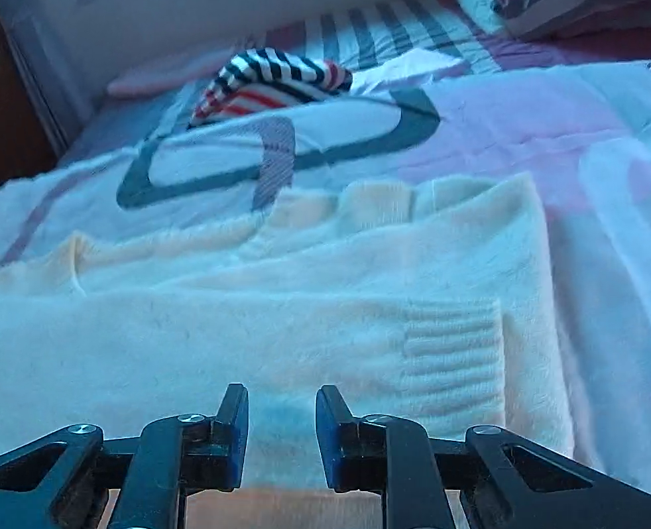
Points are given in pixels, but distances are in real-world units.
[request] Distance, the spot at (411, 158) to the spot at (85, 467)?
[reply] 262 millimetres.
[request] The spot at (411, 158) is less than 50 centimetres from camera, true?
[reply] Yes.
